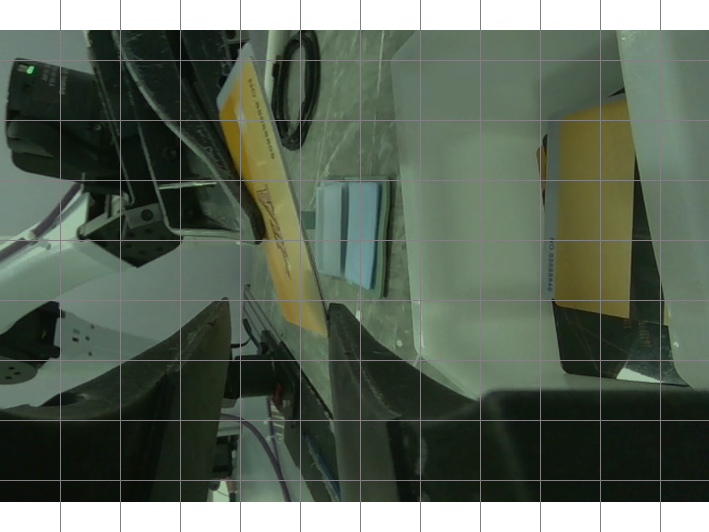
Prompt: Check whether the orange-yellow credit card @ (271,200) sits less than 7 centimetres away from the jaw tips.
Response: yep

